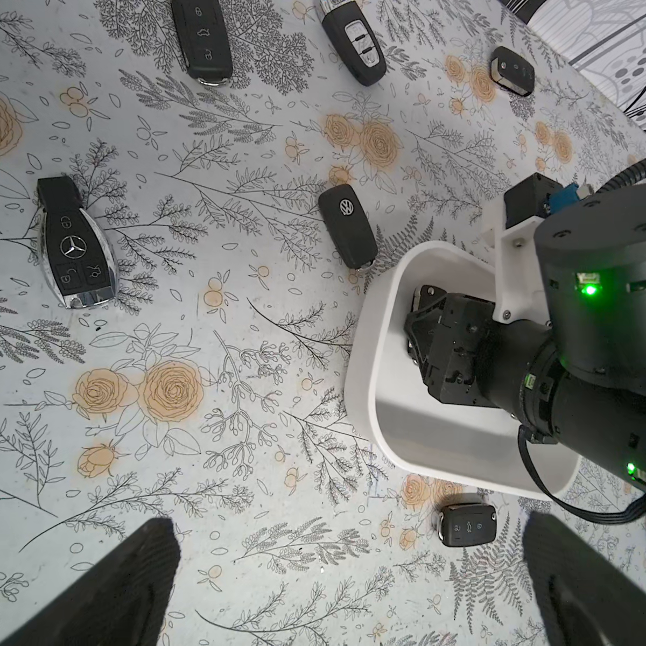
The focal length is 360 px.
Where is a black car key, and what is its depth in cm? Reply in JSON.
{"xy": [199, 25], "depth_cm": 25.4}
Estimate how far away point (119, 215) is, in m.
0.24
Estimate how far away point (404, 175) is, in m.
0.35
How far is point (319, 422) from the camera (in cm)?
29.5
